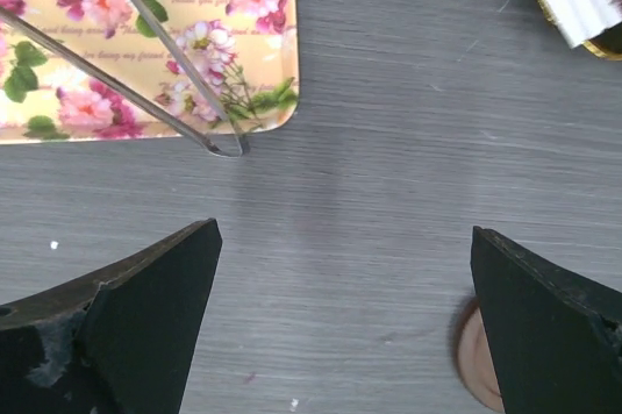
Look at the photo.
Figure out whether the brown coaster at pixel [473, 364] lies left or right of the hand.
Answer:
right
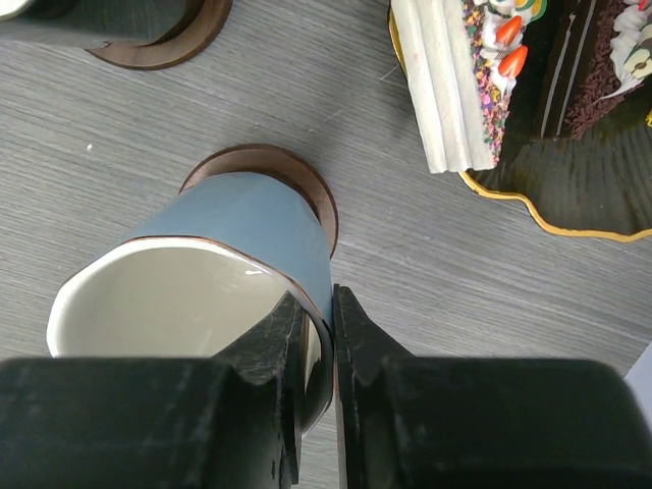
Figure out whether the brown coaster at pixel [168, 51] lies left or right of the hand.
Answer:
left
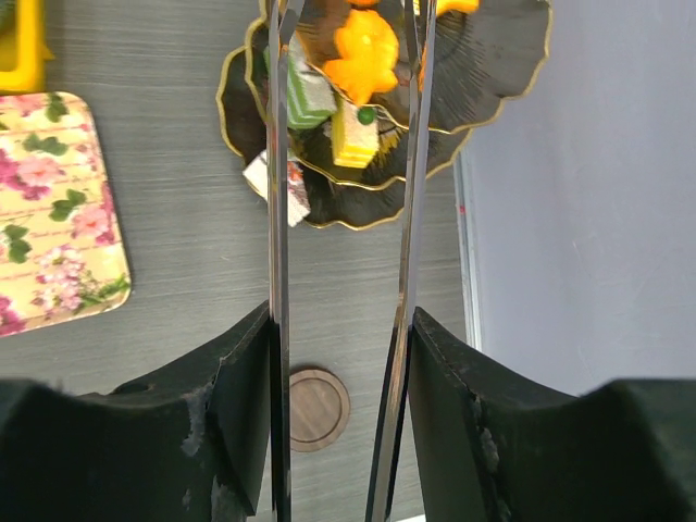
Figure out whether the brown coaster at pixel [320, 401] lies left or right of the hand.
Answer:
left
